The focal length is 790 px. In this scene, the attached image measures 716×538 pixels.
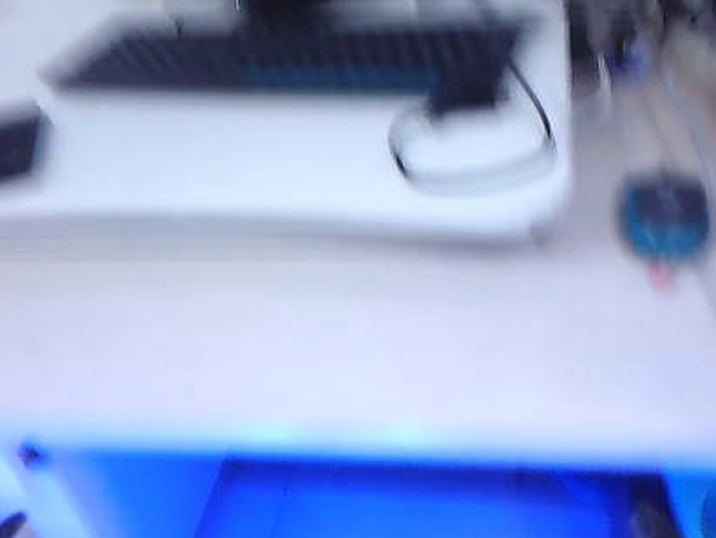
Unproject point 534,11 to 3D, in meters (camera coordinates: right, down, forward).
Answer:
(0.170, -0.248, 0.742)

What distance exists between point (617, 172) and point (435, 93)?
0.523 ft

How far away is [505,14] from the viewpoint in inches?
29.34

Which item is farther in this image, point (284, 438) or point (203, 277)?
point (203, 277)

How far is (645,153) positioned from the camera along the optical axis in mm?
636

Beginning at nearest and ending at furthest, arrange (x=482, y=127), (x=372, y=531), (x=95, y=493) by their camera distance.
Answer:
(x=482, y=127), (x=95, y=493), (x=372, y=531)

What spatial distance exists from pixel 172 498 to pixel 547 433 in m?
0.855

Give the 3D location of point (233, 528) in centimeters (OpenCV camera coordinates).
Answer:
(-19.1, 40.1, 129.8)

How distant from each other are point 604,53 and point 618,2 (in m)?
0.066

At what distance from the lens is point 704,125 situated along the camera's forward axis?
65.2 centimetres

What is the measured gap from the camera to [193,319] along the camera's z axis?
56.8 centimetres

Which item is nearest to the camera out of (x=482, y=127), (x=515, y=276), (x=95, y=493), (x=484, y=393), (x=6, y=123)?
(x=484, y=393)

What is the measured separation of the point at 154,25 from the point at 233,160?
0.886 ft

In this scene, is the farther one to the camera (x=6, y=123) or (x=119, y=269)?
(x=6, y=123)

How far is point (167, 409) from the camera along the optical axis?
20.12 inches

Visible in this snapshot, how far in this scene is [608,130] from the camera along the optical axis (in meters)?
0.672

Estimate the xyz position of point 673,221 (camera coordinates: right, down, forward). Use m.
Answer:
(0.211, -0.031, 0.521)

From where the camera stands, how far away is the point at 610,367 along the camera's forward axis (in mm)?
473

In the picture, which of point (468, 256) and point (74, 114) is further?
point (74, 114)

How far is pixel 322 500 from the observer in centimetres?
130.9

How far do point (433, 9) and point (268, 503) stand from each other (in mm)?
857

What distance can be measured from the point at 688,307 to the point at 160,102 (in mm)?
475

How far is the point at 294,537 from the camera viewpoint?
1.270 m
